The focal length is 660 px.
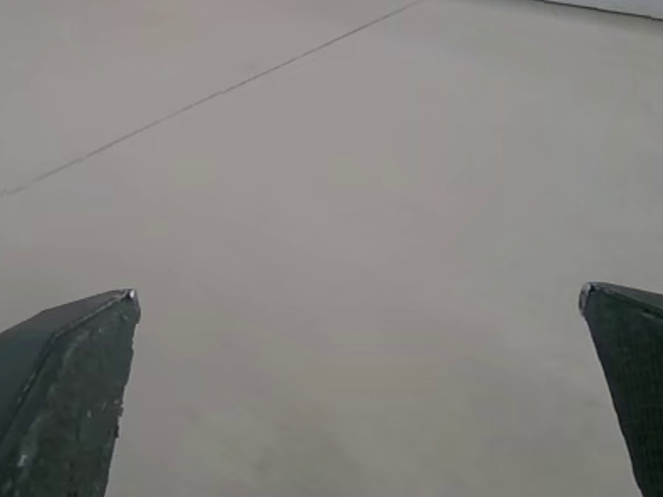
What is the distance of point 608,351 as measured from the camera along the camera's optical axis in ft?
0.31

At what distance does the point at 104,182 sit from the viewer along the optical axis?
0.26 metres

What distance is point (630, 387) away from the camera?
0.09 metres

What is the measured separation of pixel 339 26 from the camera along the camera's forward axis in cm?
38.4

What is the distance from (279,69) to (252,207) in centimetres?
11.7

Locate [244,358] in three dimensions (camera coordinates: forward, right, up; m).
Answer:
(0.184, -0.025, -0.031)

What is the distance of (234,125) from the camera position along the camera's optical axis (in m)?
0.29

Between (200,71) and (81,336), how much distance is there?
277 mm

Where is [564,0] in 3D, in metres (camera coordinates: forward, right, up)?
(0.416, 0.147, 0.156)

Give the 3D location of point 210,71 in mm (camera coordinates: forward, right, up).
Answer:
(332, -61, 89)

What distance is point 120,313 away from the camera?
93mm

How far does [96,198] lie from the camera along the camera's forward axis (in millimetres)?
250

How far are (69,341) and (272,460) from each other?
0.10 meters

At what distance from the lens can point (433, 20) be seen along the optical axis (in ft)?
1.30

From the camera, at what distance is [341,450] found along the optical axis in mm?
163
